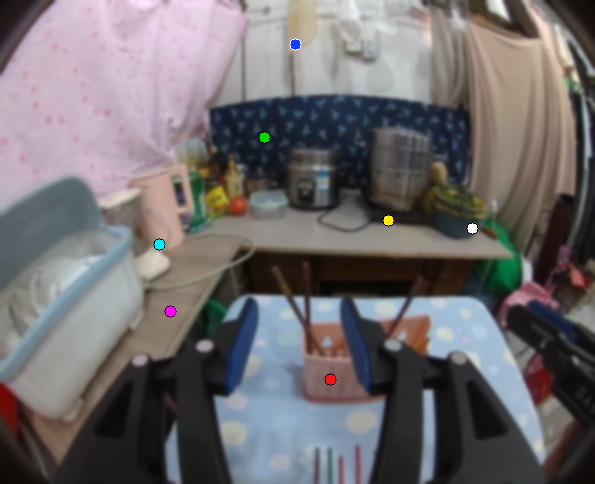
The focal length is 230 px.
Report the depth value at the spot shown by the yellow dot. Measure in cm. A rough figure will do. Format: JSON {"estimate_cm": 88}
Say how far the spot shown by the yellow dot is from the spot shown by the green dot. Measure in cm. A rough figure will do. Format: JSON {"estimate_cm": 77}
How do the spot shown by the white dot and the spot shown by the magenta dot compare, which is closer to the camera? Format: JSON {"estimate": "spot shown by the magenta dot"}
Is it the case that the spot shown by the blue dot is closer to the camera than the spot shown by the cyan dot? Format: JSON {"estimate": false}
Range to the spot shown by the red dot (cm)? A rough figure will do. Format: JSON {"estimate_cm": 28}
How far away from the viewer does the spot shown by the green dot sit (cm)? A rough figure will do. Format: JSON {"estimate_cm": 113}
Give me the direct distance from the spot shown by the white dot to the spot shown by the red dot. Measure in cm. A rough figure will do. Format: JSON {"estimate_cm": 81}
